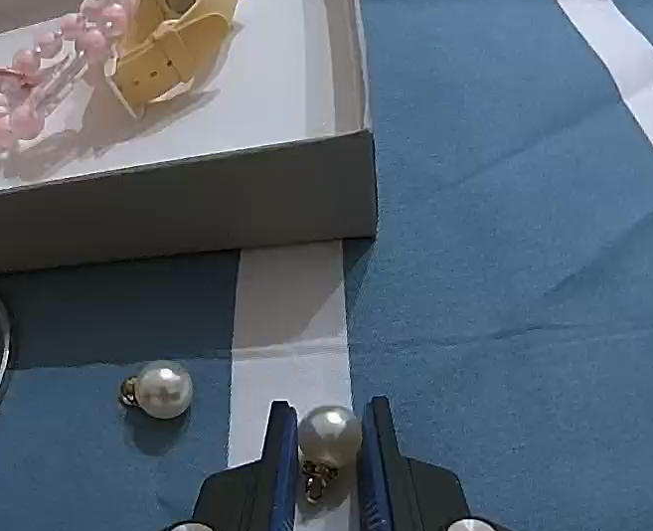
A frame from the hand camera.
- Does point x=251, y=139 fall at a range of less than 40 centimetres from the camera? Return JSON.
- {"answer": true}
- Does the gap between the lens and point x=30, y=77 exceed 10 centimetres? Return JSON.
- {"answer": true}
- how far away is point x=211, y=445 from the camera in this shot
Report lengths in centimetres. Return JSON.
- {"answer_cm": 13.1}
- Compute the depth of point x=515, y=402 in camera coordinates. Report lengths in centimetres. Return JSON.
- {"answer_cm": 12.9}
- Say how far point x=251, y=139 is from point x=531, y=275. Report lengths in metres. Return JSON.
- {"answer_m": 0.099}
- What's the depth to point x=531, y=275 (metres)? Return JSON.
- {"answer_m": 0.150}
